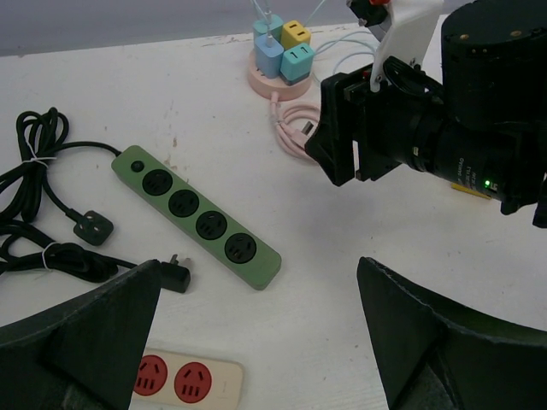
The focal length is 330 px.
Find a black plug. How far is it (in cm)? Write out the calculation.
Pixel: (175, 275)
Endpoints: (175, 254), (175, 291)
Apparent span = 291 - 254 = 37 px
Actual span: about 4.2 cm
Depth = focal length * actual span / apparent span = 330 * 4.2 / 37 = 37.5 cm
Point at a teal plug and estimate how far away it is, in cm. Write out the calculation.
Pixel: (297, 61)
Endpoints: (280, 72), (314, 55)
Apparent span = sqrt((314 - 280)^2 + (72 - 55)^2) = 38 px
Actual span: about 5.1 cm
Depth = focal length * actual span / apparent span = 330 * 5.1 / 38 = 44.3 cm
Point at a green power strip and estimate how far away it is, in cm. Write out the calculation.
Pixel: (253, 260)
Endpoints: (184, 230), (208, 200)
Apparent span = sqrt((208 - 184)^2 + (230 - 200)^2) = 38 px
Actual span: about 4.6 cm
Depth = focal length * actual span / apparent span = 330 * 4.6 / 38 = 39.9 cm
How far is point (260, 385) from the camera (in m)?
0.36
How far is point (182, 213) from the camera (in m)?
0.39
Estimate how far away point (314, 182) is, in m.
0.46
